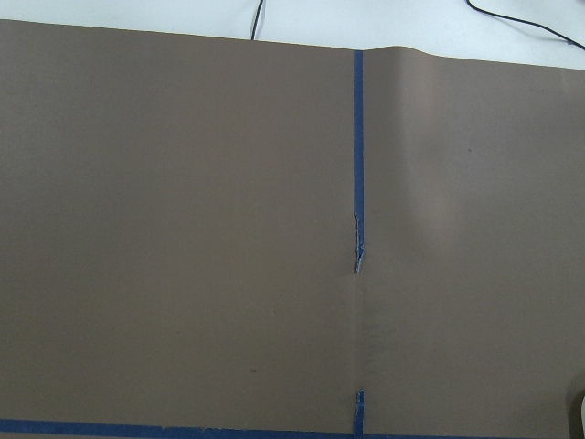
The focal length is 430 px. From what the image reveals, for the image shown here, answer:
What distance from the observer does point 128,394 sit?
36.9 centimetres

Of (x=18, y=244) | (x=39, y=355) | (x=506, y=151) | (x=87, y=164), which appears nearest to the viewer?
(x=39, y=355)

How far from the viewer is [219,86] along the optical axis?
0.463 metres

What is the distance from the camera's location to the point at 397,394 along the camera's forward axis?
15.09 inches

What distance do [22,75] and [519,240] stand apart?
549 millimetres

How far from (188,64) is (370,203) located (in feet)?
0.822

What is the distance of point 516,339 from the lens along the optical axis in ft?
1.327

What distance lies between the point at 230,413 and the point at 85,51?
15.95 inches

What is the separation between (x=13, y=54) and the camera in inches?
18.01

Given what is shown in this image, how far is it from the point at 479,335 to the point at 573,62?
46.1cm

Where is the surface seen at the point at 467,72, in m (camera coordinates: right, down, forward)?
(0.201, -0.172, 0.490)

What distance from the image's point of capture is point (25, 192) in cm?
41.4

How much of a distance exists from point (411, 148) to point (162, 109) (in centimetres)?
26.9

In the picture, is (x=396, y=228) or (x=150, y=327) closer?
(x=150, y=327)

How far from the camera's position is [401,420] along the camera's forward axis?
1.237 feet

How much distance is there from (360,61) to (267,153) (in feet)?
0.516

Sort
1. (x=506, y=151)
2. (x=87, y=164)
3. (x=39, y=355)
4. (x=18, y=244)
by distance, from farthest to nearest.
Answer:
(x=506, y=151) > (x=87, y=164) > (x=18, y=244) > (x=39, y=355)

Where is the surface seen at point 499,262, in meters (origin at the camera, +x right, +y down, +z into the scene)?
(0.207, 0.040, 0.426)

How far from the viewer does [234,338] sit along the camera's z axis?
38.8 centimetres

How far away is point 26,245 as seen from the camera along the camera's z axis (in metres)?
0.399

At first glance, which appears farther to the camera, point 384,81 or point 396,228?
point 384,81

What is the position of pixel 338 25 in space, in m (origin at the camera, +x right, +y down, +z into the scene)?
(0.065, -0.282, 0.610)
